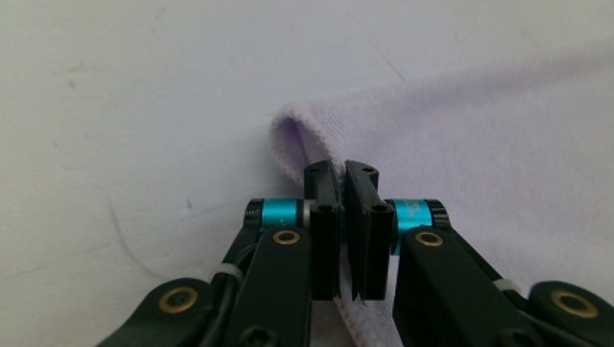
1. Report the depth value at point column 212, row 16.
6.5 in
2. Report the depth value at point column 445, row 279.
2.3 in
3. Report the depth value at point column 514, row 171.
5.9 in
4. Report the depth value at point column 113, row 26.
5.7 in
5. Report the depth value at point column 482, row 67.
7.7 in
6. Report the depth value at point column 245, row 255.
2.8 in
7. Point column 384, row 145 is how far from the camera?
5.2 in
